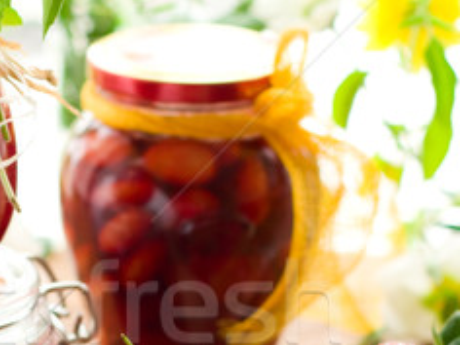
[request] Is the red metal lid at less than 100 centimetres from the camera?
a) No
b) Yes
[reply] b) Yes
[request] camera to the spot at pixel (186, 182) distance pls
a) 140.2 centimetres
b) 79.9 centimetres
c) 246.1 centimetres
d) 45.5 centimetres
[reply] b) 79.9 centimetres
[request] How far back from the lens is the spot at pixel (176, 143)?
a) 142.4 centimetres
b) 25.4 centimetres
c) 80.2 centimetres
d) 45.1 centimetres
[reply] c) 80.2 centimetres
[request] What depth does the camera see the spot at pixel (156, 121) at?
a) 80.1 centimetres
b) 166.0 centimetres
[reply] a) 80.1 centimetres
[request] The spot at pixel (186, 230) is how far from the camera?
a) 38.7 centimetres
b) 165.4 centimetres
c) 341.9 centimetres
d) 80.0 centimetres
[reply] d) 80.0 centimetres
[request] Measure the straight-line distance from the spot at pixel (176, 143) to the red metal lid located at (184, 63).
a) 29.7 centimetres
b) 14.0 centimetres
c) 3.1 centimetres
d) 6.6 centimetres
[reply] c) 3.1 centimetres
